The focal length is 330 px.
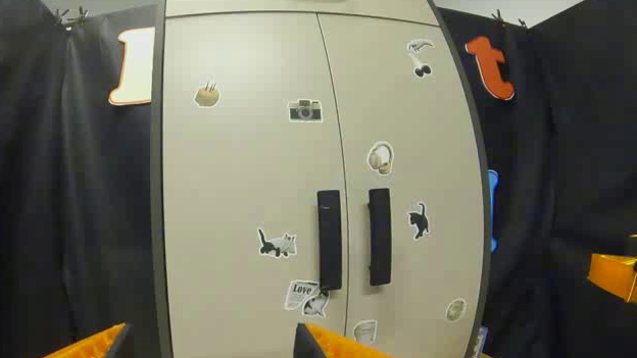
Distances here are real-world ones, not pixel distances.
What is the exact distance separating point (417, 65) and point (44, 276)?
1.023 meters

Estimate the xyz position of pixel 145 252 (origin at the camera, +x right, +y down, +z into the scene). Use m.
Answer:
(-0.460, 0.232, 0.773)

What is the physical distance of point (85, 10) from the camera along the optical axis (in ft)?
2.803

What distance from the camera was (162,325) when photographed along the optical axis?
1.250ft

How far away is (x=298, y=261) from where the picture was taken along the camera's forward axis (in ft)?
1.432

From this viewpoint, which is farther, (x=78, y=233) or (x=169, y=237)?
(x=78, y=233)

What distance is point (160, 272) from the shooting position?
385 mm

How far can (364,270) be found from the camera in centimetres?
46.2

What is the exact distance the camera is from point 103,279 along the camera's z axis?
72.5 cm

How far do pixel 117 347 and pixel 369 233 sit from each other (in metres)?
0.398

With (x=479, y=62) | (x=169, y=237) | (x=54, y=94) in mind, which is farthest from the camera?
(x=479, y=62)

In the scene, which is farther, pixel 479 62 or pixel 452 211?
pixel 479 62

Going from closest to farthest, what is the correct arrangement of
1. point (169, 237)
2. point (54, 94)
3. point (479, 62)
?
1. point (169, 237)
2. point (54, 94)
3. point (479, 62)

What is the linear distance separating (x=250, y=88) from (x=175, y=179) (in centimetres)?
18.5

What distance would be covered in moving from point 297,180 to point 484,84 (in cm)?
83.3

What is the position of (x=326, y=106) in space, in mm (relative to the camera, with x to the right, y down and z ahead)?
(15, -120, 476)

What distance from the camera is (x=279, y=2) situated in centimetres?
49.1

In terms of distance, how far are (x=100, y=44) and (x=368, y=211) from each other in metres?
0.974

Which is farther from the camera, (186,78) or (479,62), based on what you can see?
(479,62)

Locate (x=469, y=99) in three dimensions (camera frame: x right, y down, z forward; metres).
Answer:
(0.292, -0.161, 0.550)

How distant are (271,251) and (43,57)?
0.901 metres

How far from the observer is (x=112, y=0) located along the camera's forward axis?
92.0 centimetres

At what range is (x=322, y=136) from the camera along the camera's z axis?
467 millimetres
